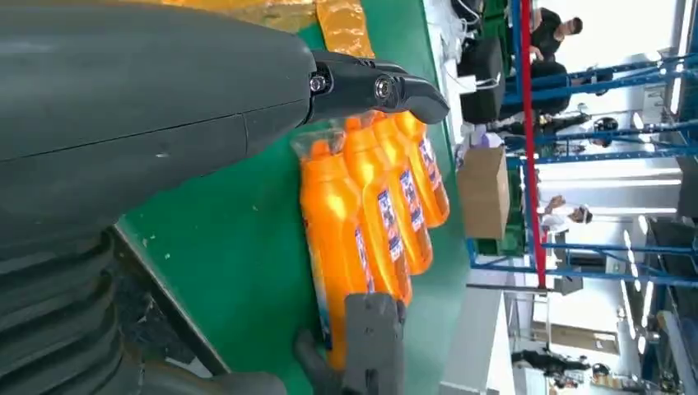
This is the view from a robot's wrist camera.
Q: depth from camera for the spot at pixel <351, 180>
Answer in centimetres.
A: 41.3 centimetres
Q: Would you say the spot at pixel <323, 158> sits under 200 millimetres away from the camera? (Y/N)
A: N
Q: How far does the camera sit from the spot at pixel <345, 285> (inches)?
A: 15.8 inches
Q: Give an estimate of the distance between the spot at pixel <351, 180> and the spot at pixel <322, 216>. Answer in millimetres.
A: 56 millimetres
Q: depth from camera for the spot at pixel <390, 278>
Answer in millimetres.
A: 461 millimetres
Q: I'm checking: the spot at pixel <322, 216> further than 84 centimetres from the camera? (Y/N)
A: N
